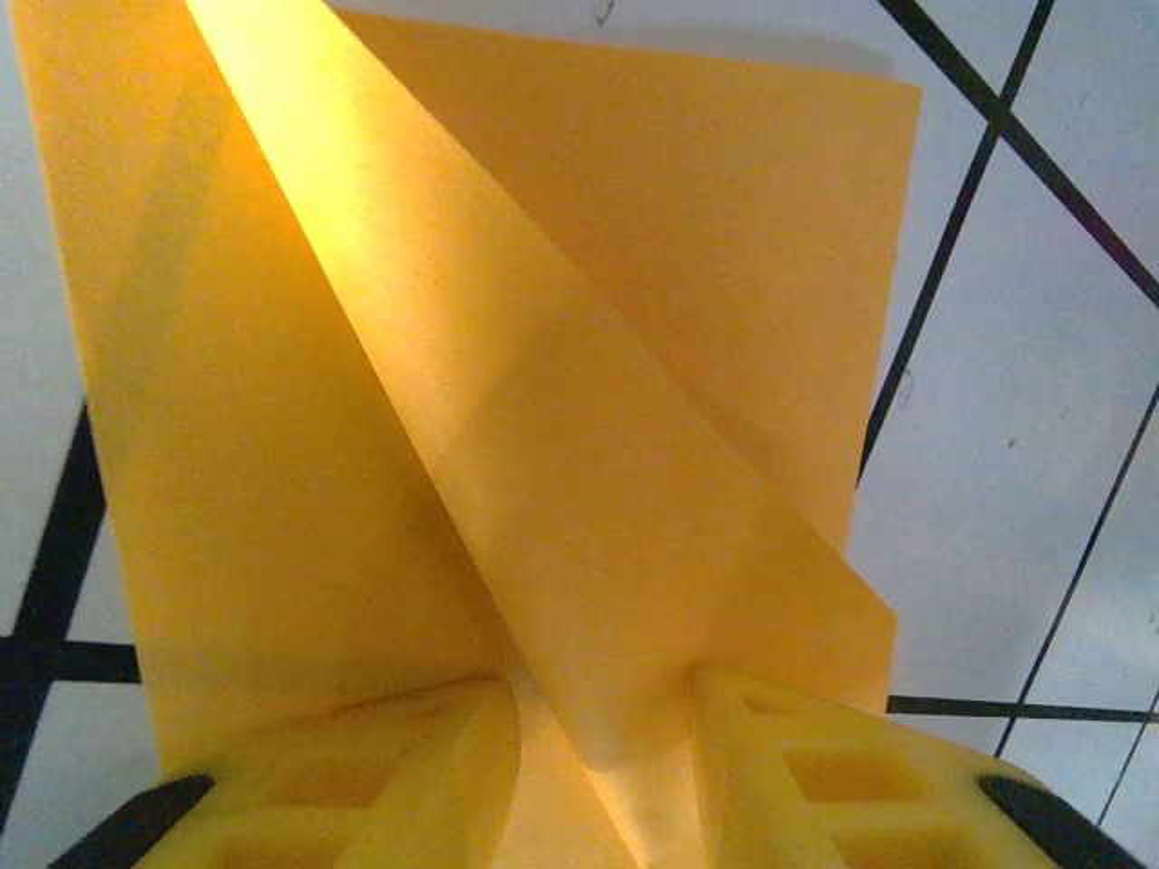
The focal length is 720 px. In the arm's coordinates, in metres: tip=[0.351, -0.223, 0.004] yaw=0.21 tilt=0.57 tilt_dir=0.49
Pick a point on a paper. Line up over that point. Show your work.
Paper: pixel (542, 361)
Spot straight below the gripper: (587, 699)
Offset right in the picture ≈ -0.007 m
Offset up in the picture ≈ 0.045 m
Picture right, in the arm's axes = (cos(yaw), sin(yaw)) = (cos(0.21), sin(0.21)) = (0.978, 0.208)
Picture up, in the arm's axes = (-sin(yaw), cos(yaw)) = (-0.208, 0.978)
Move = offset right · picture right + offset up · picture up = -0.007 · (0.978, 0.208) + 0.045 · (-0.208, 0.978) = (-0.016, 0.043) m
Target = tip + move = (0.351, -0.223) + (-0.016, 0.043) = (0.335, -0.180) m
Length of the move = √((-0.016)² + 0.043²) = 0.046 m
Lined up already (within 0.02 m)? 0.046 ≥ 0.02, so no
